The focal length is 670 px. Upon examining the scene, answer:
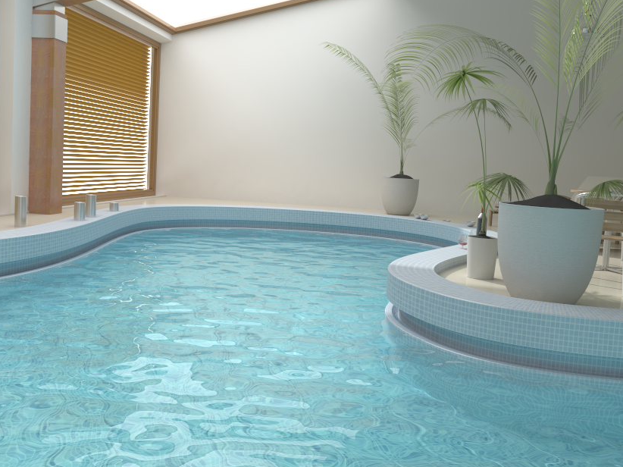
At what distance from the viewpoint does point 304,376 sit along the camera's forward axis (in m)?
3.49

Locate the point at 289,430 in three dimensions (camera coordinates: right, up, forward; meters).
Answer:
(-0.09, -0.81, 2.79)

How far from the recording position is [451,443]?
2.75 meters

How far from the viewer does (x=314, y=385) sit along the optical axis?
336 centimetres

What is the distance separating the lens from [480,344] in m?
4.06

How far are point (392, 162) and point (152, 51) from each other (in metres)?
5.21

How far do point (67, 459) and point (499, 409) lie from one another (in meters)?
1.90

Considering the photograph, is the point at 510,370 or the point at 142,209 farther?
the point at 142,209

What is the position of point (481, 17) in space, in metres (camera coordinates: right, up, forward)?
(3.13, 3.98, 12.25)

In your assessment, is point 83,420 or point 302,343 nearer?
point 83,420

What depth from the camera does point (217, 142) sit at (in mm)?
13175

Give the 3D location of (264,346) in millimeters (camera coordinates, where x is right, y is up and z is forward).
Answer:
(-277, -667, 4009)

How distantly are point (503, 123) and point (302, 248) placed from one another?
5729 millimetres

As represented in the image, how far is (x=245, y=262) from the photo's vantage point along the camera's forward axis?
281 inches

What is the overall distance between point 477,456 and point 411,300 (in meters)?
1.86

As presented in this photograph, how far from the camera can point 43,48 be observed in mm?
8286

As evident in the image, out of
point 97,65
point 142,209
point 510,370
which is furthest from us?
point 97,65

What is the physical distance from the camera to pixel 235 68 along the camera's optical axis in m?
13.0

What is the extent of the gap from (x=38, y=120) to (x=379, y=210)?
6.50m

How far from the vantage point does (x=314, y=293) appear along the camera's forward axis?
5672 mm

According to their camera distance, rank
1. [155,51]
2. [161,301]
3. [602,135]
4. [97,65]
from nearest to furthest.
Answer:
[161,301], [97,65], [602,135], [155,51]

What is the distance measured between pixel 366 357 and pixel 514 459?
136 cm

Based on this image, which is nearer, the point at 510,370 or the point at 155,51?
the point at 510,370
